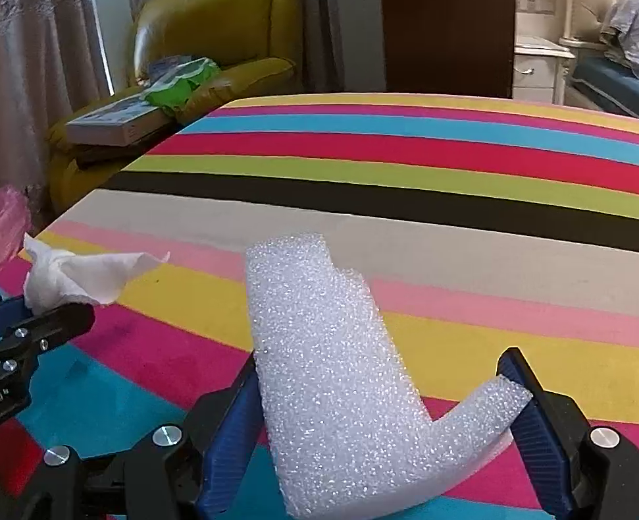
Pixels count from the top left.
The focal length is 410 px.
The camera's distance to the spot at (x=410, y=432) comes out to 8.8 centimeters.
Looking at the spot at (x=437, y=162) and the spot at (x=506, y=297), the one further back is the spot at (x=437, y=162).
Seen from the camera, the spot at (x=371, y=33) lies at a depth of 145.6 centimeters.
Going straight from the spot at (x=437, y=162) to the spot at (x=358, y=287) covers 25.8 centimeters.
